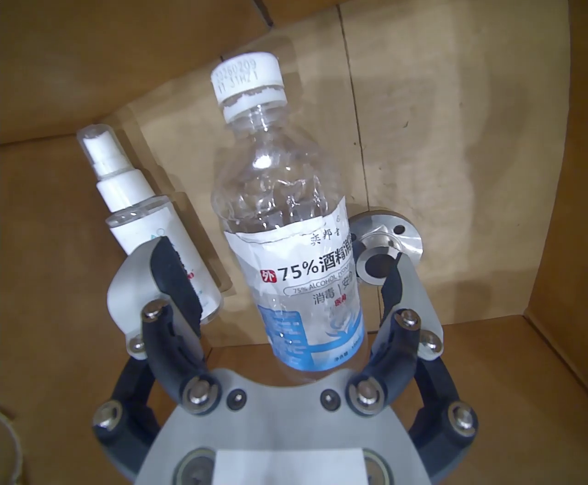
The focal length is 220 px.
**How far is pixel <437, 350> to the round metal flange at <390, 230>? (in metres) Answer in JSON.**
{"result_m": 0.094}

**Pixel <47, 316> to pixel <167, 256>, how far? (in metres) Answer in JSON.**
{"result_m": 0.133}

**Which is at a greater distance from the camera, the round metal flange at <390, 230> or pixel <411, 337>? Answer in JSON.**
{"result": "round metal flange at <390, 230>"}

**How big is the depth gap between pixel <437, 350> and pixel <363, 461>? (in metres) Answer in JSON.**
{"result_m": 0.027}

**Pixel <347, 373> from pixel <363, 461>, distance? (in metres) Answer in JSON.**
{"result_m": 0.020}

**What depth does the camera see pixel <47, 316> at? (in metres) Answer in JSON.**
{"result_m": 0.143}

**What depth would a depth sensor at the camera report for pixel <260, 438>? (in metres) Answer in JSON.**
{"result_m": 0.050}

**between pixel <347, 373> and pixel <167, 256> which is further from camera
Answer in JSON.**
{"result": "pixel <167, 256>"}

